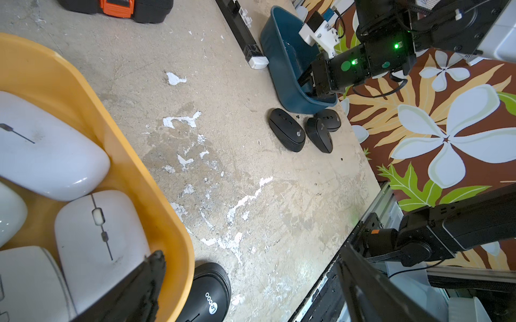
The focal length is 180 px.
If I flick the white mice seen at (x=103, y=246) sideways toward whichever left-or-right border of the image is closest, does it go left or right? left
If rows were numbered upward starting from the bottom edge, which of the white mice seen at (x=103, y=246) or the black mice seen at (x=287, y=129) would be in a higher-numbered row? the black mice
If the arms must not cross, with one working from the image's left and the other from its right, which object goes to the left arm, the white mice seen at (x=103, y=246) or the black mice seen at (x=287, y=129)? the white mice
